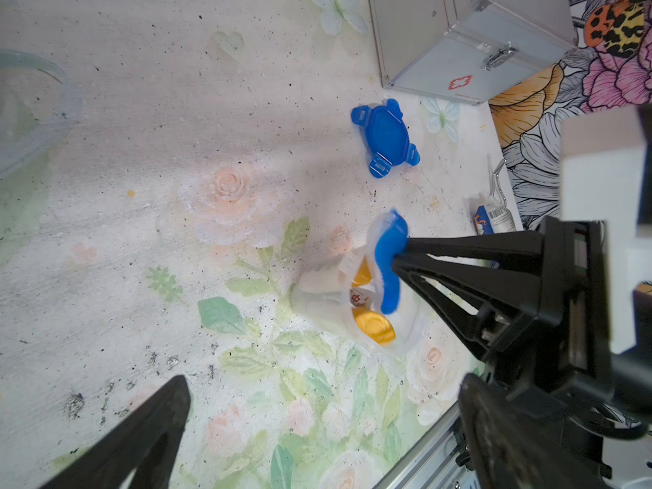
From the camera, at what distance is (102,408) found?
0.230m

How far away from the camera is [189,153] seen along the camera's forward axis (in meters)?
0.281

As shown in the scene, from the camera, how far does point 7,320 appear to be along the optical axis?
0.209 m

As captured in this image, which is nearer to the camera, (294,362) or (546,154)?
(294,362)

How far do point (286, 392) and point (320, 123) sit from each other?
12.25 inches

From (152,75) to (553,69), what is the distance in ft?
2.225

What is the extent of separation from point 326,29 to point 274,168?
0.220m

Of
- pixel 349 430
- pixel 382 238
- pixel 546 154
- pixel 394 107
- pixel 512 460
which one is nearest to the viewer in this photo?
pixel 512 460

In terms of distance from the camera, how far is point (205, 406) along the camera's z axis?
26.7 cm

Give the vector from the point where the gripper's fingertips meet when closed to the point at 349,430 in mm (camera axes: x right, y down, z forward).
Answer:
(28, 163, 241)

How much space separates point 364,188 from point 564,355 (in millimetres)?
293

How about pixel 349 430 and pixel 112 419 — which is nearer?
pixel 112 419

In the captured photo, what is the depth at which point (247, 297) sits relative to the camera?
29.5 cm

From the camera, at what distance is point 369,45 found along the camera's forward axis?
1.381 ft

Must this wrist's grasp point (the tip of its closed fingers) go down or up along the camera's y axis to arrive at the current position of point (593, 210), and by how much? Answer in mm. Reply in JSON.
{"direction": "up", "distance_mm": 59}

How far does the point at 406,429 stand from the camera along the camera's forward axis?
1.249 feet

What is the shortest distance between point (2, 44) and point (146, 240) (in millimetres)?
182

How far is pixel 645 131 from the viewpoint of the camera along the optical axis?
0.267 ft

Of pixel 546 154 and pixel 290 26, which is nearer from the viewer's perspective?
pixel 290 26

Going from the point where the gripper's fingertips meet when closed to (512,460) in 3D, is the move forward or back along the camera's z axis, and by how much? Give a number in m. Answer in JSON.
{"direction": "back", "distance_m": 0.023}

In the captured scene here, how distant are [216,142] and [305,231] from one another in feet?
0.442

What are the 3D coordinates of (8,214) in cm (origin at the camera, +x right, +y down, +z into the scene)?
(-24.7, -2.2, 21.4)

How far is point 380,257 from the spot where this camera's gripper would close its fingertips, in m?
0.108

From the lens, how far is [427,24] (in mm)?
341

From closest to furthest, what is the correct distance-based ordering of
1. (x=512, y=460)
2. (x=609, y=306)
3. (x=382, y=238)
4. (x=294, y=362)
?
(x=512, y=460), (x=609, y=306), (x=382, y=238), (x=294, y=362)

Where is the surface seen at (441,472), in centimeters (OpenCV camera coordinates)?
(16.7, 30.8, 40.3)

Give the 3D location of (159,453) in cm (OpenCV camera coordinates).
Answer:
(-5.0, 5.9, 8.4)
